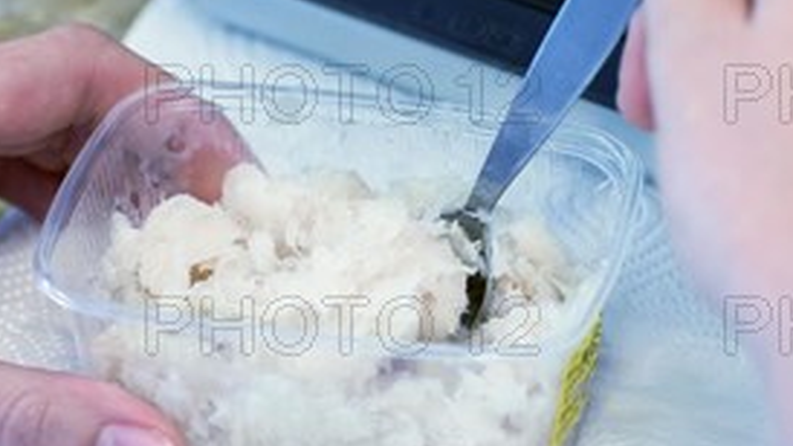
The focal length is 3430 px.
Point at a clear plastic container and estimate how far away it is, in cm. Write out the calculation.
Pixel: (337, 372)
Edge pixels: (47, 221), (586, 383)
Size in the image = sqrt((586 - 47)^2 + (383 - 221)^2) = 563 px
Real size: about 11.1 cm
Depth = focal length * real size / size in the image = 3430 * 11.1 / 563 = 67.6 cm
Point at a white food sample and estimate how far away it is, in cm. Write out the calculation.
Pixel: (345, 346)
Edge pixels: (108, 288), (560, 404)
Size in the image = sqrt((560 - 108)^2 + (404 - 288)^2) = 467 px
Real size: about 9.2 cm
Depth = focal length * real size / size in the image = 3430 * 9.2 / 467 = 67.6 cm
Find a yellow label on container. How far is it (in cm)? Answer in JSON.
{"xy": [574, 386], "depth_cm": 68.6}
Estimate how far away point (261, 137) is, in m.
0.755
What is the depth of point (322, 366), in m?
0.664
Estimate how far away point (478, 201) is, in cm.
70.8
